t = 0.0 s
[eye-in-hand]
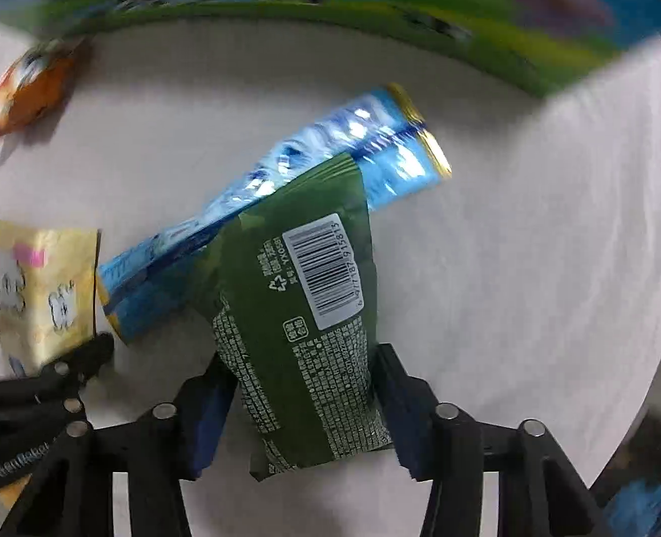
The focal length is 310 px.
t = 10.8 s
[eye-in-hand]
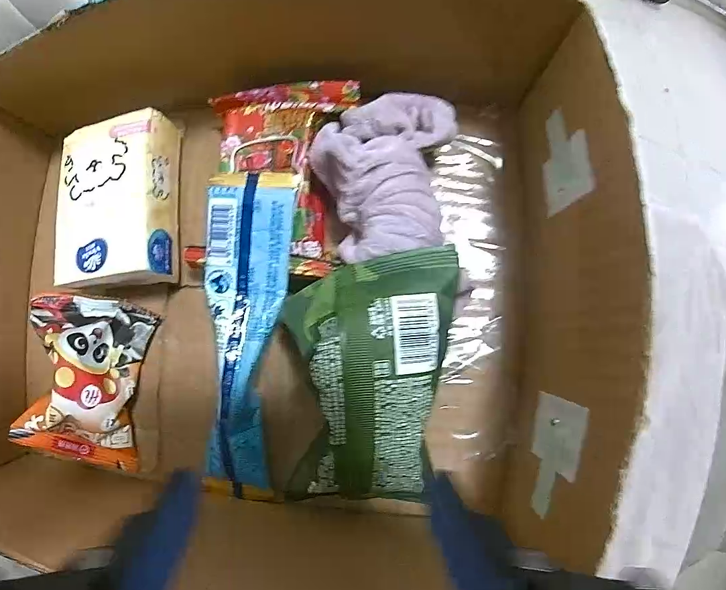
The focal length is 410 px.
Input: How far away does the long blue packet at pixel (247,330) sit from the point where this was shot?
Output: 7.3 inches from the camera.
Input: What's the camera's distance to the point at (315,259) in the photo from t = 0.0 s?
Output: 3.2 inches or so.
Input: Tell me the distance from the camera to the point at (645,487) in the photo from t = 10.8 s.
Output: It's 7.4 inches away.
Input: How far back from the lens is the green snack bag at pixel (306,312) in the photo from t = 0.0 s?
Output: Roughly 3.3 inches from the viewpoint.
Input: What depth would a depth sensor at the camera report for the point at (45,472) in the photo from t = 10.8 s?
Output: About 7.0 inches.
